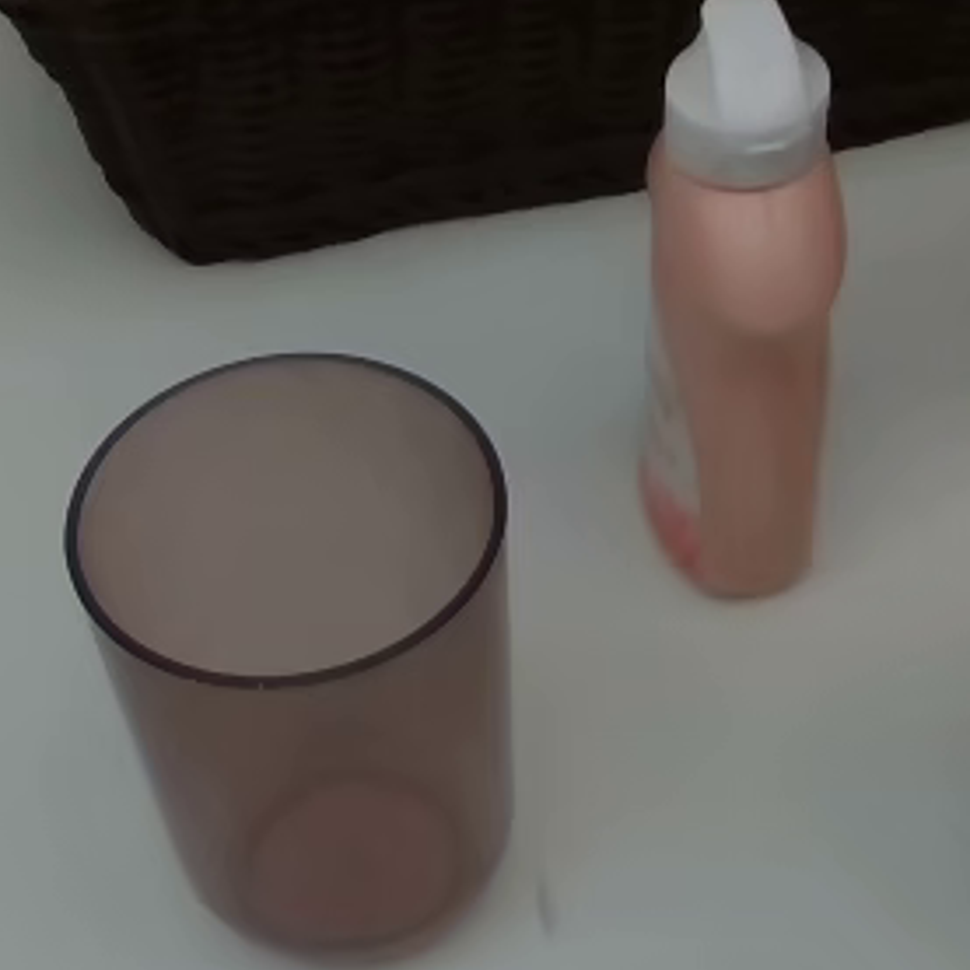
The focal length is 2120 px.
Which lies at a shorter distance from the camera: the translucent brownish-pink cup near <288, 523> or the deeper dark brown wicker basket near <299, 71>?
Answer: the translucent brownish-pink cup
